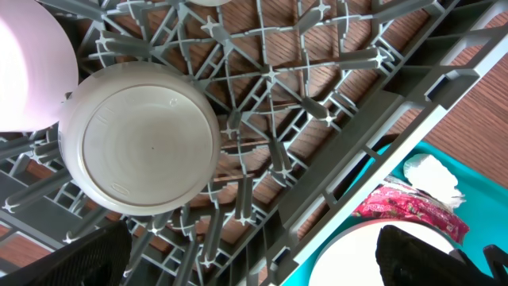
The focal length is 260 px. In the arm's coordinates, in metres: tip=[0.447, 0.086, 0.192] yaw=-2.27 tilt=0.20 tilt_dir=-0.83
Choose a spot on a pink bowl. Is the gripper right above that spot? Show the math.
Pink bowl: pixel (28, 71)
Where the gripper would land: (249, 130)
Gap right in the image ~ -0.164 m
Gap up in the image ~ 0.060 m
Image right, in the arm's axes = (cos(yaw), sin(yaw)) = (cos(-2.27), sin(-2.27)) = (-0.644, -0.765)
Image up, in the arm's axes = (-sin(yaw), cos(yaw)) = (0.765, -0.644)
Move = gap right * image right + gap up * image up = -0.164 * (-0.644, -0.765) + 0.060 * (0.765, -0.644) = (0.152, 0.087) m
Target = tip + move = (0.447, 0.086) + (0.152, 0.087) = (0.599, 0.173) m
Distance to move = sqrt(0.152**2 + 0.087**2) = 0.175 m
Lined up (within 0.02 m)? 0.175 >= 0.02, so no
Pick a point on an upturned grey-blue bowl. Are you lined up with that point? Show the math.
Upturned grey-blue bowl: pixel (143, 147)
Where the gripper would land: (249, 130)
Gap right in the image ~ -0.071 m
Gap up in the image ~ 0.011 m, ignoring height (the point only appears below the landing spot because of the viewpoint)
Image right, in the arm's axes = (cos(yaw), sin(yaw)) = (cos(-2.27), sin(-2.27)) = (-0.644, -0.765)
Image up, in the arm's axes = (-sin(yaw), cos(yaw)) = (0.765, -0.644)
Move = gap right * image right + gap up * image up = -0.071 * (-0.644, -0.765) + 0.011 * (0.765, -0.644) = (0.054, 0.047) m
Target = tip + move = (0.447, 0.086) + (0.054, 0.047) = (0.501, 0.133) m
Distance to move = sqrt(0.054**2 + 0.047**2) = 0.072 m
Lined up (within 0.02 m)? 0.072 >= 0.02, so no
